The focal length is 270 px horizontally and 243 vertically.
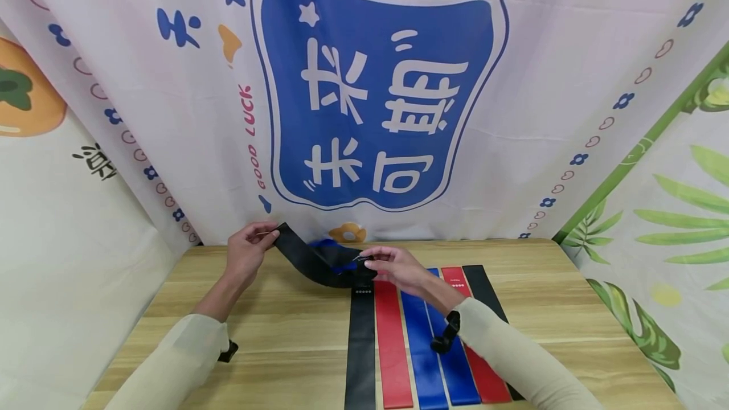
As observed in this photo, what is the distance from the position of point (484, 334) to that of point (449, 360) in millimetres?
142

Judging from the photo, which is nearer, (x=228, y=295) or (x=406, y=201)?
(x=228, y=295)

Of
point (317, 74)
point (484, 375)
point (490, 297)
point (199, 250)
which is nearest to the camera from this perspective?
point (317, 74)

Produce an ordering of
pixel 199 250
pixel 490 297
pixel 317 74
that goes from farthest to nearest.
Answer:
1. pixel 199 250
2. pixel 490 297
3. pixel 317 74

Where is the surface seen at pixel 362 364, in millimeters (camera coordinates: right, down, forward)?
(-20, 326, 506)

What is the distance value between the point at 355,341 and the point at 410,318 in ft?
0.40

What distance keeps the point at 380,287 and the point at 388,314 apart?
6.8cm

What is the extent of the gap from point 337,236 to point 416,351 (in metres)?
0.36

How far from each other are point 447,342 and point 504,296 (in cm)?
25.4

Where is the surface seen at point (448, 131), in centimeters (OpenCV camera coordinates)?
(14.5, -15.9, 53.1)

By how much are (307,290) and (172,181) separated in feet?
1.26

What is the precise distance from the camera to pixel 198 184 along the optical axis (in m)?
0.58

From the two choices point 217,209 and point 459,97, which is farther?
point 217,209

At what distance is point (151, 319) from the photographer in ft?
1.84

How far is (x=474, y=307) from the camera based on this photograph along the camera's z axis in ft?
1.46

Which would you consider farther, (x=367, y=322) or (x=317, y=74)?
(x=367, y=322)

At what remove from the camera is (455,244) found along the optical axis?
75.7 centimetres

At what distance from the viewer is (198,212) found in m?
0.64

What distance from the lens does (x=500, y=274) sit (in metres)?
0.67

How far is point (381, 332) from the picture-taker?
552 millimetres

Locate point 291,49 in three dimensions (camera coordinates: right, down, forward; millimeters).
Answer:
(-121, -258, 406)

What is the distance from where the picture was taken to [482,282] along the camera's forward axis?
65.3cm

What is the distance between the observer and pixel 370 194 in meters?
0.64
